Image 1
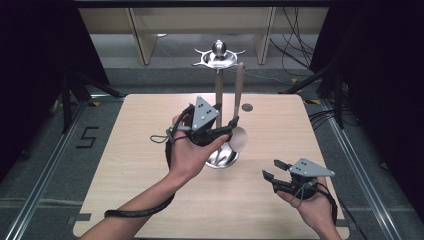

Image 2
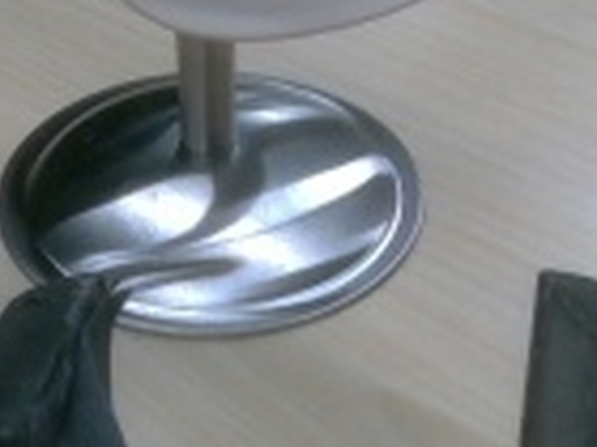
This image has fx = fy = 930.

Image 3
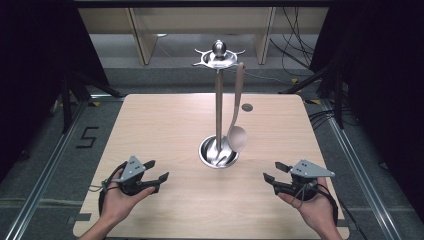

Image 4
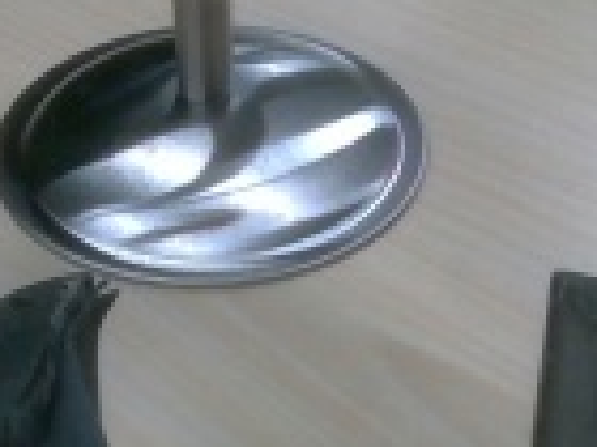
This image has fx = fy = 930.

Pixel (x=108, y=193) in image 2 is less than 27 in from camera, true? yep
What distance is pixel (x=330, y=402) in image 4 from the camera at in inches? 9.5 in
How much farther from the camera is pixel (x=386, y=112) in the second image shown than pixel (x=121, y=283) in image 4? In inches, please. 3.9 in
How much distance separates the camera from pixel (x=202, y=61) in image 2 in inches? 11.5 in
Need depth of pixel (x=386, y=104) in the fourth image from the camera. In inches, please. 13.1 in
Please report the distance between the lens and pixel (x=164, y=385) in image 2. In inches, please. 10.2 in
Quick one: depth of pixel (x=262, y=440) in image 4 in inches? 9.1 in
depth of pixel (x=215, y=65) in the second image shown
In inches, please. 11.6 in
